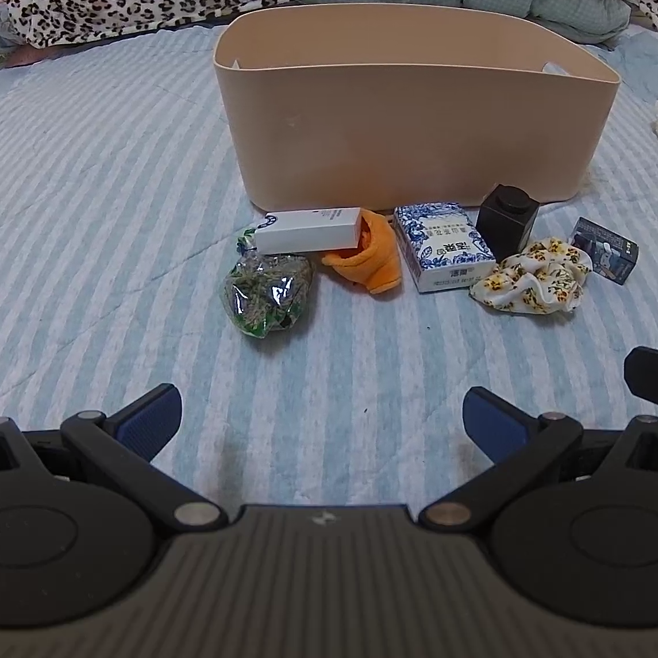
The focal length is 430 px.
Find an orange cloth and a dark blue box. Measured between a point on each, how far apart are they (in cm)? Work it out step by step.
Orange cloth: at (372, 259), depth ~ 22.7 cm
Dark blue box: at (608, 250), depth ~ 23.7 cm
Difference across the image ~ 16.0 cm
Depth difference = 23.7 - 22.7 = 1.0 cm
Straight-line distance = sqrt(difference across the image**2 + depth difference**2) = sqrt(16.0**2 + 1.0**2) = 16.0 cm
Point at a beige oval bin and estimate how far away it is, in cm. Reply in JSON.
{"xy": [410, 124], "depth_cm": 23.6}
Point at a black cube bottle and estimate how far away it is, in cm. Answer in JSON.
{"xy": [507, 219], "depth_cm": 23.9}
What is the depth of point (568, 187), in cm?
28.7
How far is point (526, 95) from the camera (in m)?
0.221
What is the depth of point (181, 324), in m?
0.235
